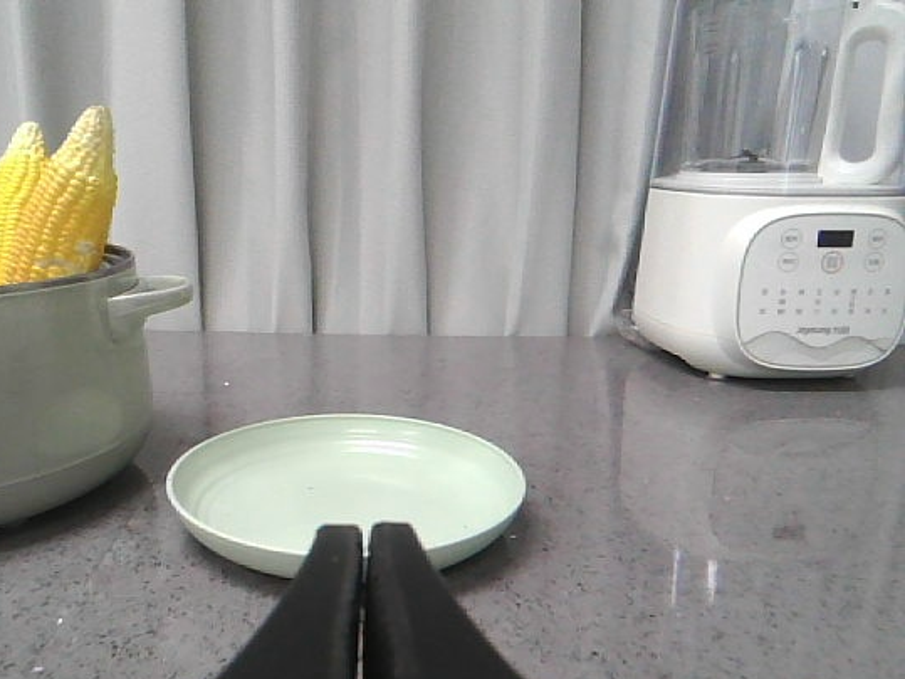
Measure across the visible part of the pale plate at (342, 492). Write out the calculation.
Real span ≈ 18.9 cm
Edge pixels: (172, 502), (524, 483)
Apparent span = √((524 − 172)² + (502 − 483)²) = 353 px
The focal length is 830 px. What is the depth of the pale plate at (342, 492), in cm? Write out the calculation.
Depth = focal length × real span / apparent span = 830 × 18.9 / 353 = 44.4 cm
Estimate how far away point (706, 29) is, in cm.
77.9
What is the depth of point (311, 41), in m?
0.846
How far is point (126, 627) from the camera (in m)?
0.368
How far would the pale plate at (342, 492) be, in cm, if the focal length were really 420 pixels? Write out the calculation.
Depth = focal length × real span / apparent span = 420 × 18.9 / 353 = 22.5 cm
